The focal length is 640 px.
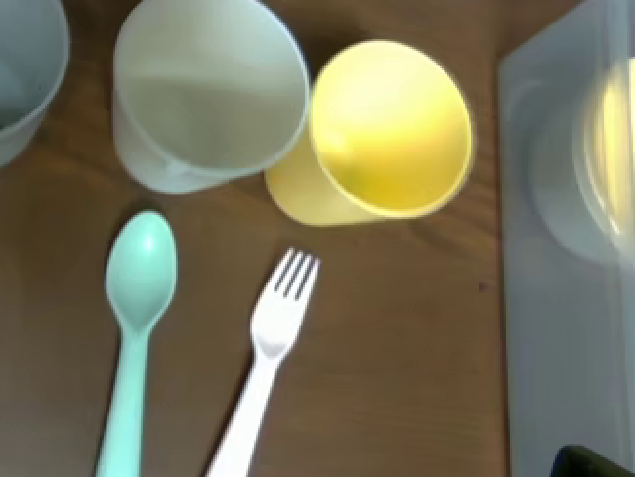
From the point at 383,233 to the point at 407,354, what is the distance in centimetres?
6.8

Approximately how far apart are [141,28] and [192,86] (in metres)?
0.046

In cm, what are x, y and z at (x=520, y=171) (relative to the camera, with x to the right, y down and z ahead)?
(11.3, -3.8, 37.8)

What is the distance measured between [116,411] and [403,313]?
6.49 inches

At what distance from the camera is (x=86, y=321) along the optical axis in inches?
11.22

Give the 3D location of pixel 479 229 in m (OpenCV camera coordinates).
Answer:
(0.094, -0.005, 0.391)

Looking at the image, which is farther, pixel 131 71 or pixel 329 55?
pixel 329 55

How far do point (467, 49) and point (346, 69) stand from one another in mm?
156

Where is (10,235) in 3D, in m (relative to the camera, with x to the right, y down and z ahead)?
(-0.141, -0.002, 0.275)

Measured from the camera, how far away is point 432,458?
35.5cm

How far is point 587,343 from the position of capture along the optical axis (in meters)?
0.331

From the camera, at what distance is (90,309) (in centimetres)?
28.6

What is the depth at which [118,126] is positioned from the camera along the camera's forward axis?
0.252 m

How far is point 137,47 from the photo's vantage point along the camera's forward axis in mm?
245

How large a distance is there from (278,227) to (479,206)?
0.131 meters

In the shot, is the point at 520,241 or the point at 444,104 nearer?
the point at 444,104

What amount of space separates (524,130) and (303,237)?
14.2 centimetres

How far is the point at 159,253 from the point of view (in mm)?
295

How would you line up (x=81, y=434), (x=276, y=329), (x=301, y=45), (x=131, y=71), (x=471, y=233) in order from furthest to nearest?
(x=471, y=233)
(x=301, y=45)
(x=276, y=329)
(x=81, y=434)
(x=131, y=71)

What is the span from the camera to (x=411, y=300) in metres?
0.363

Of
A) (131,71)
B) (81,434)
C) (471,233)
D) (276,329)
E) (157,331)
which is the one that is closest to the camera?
(131,71)

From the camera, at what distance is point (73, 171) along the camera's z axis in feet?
0.957

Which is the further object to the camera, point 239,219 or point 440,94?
point 239,219
